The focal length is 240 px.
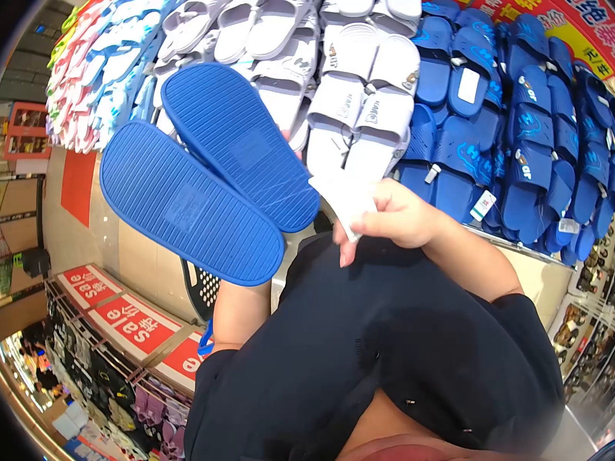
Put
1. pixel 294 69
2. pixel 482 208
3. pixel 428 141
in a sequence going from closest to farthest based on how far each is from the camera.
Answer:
pixel 294 69 < pixel 428 141 < pixel 482 208

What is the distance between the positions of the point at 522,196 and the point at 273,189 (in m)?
0.567

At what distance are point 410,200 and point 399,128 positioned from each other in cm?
25.1

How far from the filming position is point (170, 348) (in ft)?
4.044

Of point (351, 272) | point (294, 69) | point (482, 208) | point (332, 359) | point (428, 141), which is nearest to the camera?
point (332, 359)

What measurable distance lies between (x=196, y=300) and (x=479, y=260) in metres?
1.011

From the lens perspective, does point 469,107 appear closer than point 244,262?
No

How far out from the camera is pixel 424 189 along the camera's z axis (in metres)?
0.498

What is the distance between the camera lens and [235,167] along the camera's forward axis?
9.57 inches

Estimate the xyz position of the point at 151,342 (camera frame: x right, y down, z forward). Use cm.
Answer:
(-106.3, 73.9, 120.7)

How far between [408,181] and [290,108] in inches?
12.91

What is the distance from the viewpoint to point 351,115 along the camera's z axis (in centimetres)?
41.6

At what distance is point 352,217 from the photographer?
212mm

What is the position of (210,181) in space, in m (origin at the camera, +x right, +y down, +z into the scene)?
(-0.100, -0.050, 0.226)

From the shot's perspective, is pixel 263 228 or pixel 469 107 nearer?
pixel 263 228

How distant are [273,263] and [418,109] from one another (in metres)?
0.479

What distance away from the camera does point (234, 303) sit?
337 millimetres

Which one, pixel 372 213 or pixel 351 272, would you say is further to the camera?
pixel 351 272

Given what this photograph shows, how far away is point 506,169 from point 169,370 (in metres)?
1.833

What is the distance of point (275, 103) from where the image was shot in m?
0.416

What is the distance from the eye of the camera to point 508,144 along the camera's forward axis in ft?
1.283

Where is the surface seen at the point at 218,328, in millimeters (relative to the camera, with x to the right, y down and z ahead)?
(-150, 162, 351)

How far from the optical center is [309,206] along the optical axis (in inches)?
11.38
